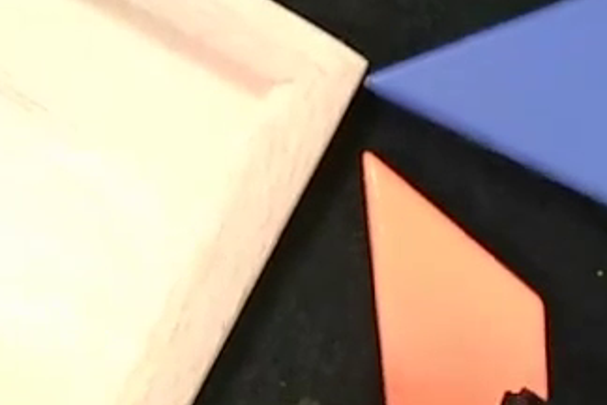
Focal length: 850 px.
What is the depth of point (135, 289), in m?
0.134
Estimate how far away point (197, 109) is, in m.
0.128
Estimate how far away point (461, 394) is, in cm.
13.8
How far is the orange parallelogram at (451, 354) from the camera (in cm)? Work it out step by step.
True span ≈ 2.7 cm
Endpoints: (380, 361), (546, 345)
Apparent span = √((546 - 380)² + (361 - 345)²) = 167 px
Depth = focal length · true span / apparent span = 850 · 2.7 / 167 = 13.7 cm
